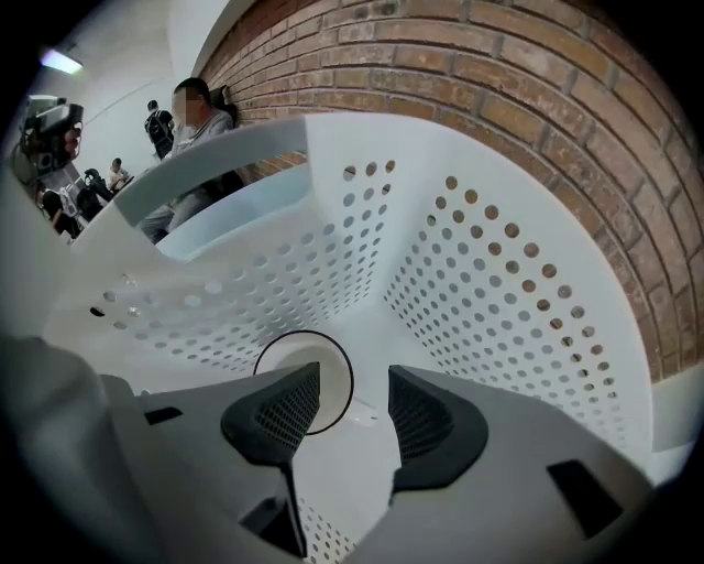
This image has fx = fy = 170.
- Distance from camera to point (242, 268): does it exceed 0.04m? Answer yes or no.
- Yes
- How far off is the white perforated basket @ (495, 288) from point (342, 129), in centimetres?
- It comes to 12.8cm.
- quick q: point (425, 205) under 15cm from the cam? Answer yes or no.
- Yes
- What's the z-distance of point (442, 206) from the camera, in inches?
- 3.9in or so.
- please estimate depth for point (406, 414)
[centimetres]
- 8.2cm or so.
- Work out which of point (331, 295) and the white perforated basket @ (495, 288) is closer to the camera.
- Looks like the white perforated basket @ (495, 288).
